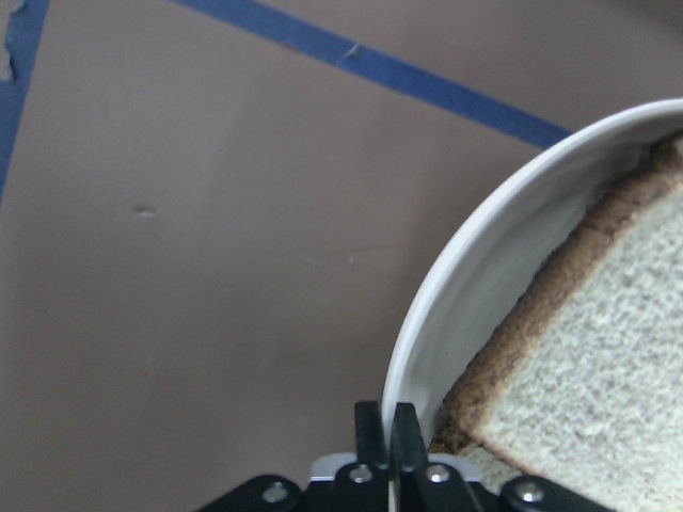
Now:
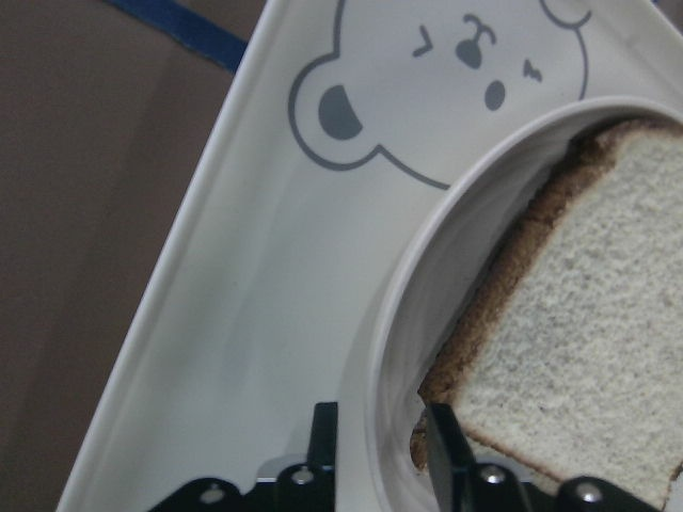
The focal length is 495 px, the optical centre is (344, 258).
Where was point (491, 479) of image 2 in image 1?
on the gripper
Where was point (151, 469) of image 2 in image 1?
out of view
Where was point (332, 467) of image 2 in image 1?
on the gripper
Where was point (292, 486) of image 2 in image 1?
on the gripper
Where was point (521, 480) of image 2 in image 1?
on the gripper
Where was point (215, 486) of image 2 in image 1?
on the gripper
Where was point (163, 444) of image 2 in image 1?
out of view
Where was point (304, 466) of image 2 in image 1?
on the gripper
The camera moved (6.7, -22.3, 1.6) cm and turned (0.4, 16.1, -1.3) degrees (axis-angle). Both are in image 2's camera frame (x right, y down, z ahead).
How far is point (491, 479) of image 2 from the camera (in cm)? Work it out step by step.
In image 1: it moves with the camera, so can't triangulate
Estimated depth ~ 11.1 cm
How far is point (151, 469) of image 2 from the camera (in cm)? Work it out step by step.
In image 1: out of view, so can't triangulate
Estimated depth ~ 15.7 cm
